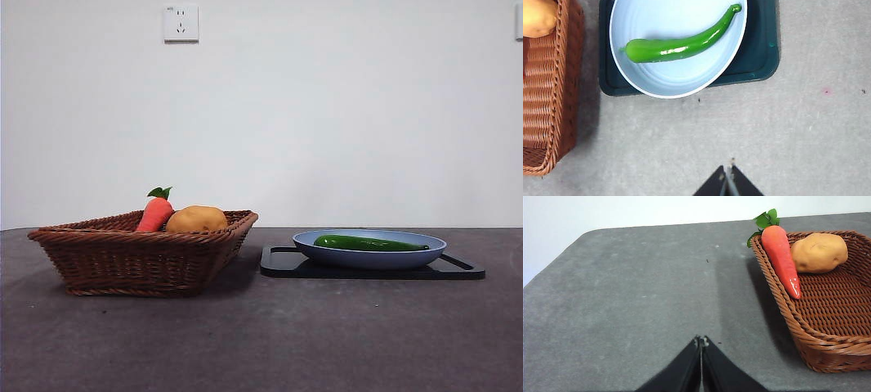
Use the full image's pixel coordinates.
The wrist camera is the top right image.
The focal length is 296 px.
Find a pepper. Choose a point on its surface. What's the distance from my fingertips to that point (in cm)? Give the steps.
Where the fingertips would meet: at (726, 173), depth ≈ 13.4 cm
Pepper: at (682, 46), depth ≈ 36.7 cm
Ahead = object depth - fingertip depth = 36.7 - 13.4 = 23.3 cm
Right of the fingertips ≈ -5.6 cm
Down from the fingertips ≈ -11.2 cm
Distance = √(ahead² + right² + down²) = √(23.3² + (-5.6)² + (-11.2)²) = 26.5 cm
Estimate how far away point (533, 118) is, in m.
0.482
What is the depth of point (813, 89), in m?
0.339
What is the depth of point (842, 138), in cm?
32.4
